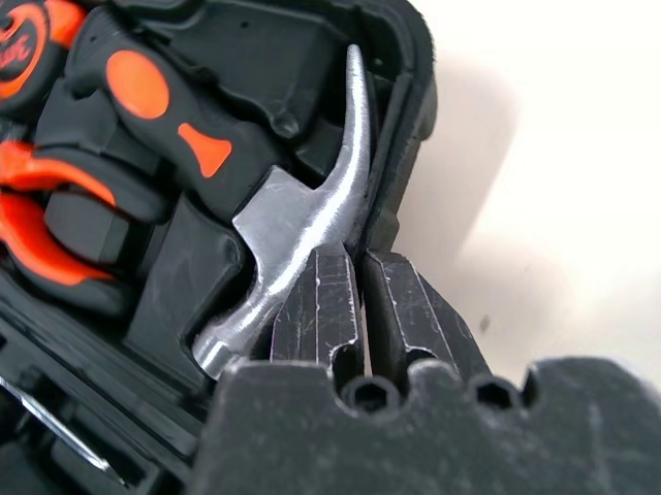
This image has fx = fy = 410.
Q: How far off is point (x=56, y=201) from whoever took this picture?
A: About 16.8 cm from the camera.
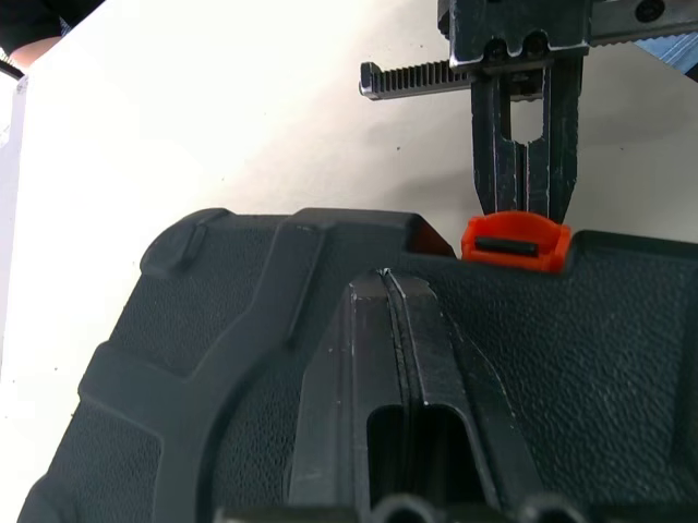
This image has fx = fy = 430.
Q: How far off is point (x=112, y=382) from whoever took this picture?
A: About 13.8 cm from the camera.
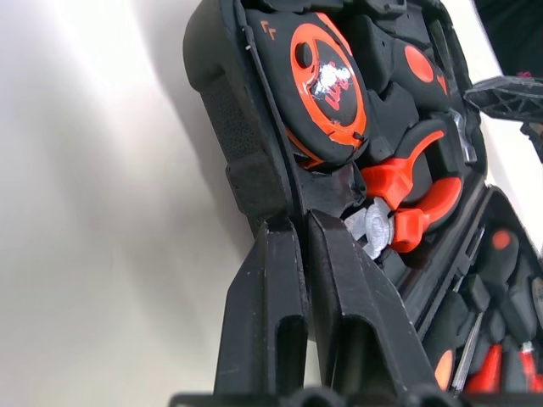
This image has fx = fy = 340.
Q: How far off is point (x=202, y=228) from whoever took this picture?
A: About 11.8 cm from the camera.
